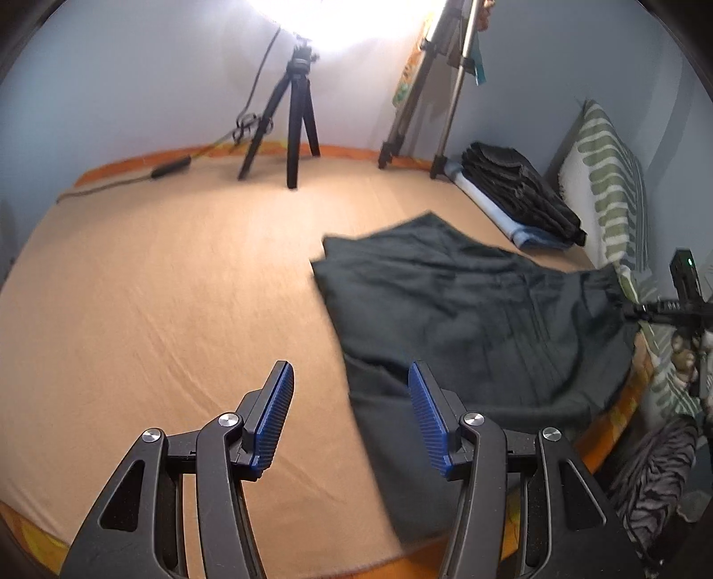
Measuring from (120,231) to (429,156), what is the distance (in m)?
0.576

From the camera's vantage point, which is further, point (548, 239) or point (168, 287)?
point (548, 239)

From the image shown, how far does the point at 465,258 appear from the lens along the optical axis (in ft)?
0.912

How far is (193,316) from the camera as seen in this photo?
0.186 meters

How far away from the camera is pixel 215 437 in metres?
0.062

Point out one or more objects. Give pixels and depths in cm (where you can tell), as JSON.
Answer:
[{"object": "small black tripod", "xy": [293, 120], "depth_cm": 28.5}, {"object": "dark pants", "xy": [468, 321], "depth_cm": 22.0}, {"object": "taller tripod", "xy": [413, 98], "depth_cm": 38.6}, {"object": "tan bed cover", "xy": [156, 290], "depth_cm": 19.1}, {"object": "green-striped pillow", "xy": [611, 177]}]

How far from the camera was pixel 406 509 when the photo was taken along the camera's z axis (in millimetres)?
122

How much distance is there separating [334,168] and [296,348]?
1.028ft

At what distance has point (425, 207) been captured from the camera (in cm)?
37.4

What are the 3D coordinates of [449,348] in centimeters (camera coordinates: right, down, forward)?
(7.4, 4.0, 19.8)

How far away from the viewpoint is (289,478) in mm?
133

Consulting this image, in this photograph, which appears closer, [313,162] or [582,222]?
[313,162]

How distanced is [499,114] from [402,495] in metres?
0.694

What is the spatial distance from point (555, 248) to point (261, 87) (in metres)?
0.614

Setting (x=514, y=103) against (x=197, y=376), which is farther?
(x=514, y=103)

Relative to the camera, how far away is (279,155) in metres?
0.394

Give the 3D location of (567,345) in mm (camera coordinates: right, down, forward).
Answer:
(244, 56, 237)

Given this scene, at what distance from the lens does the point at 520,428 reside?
163 millimetres
